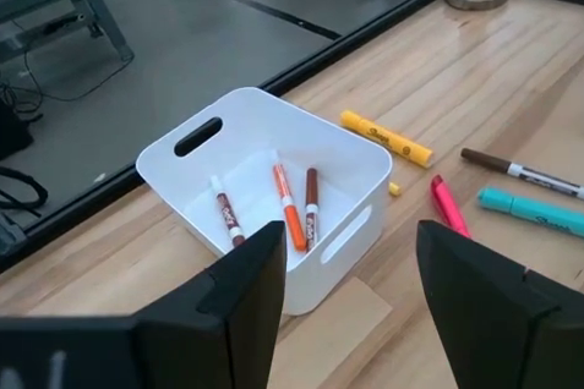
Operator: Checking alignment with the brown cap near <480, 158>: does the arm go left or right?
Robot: right
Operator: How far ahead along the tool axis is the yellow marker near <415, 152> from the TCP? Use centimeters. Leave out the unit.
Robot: 28.4
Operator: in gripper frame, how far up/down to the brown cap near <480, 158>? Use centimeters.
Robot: down 6.4
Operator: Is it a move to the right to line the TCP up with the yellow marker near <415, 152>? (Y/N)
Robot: Y
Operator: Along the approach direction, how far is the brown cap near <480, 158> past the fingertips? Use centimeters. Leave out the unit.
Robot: 27.3
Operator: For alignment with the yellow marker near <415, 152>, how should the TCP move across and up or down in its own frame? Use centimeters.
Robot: right 8.5, then down 6.1
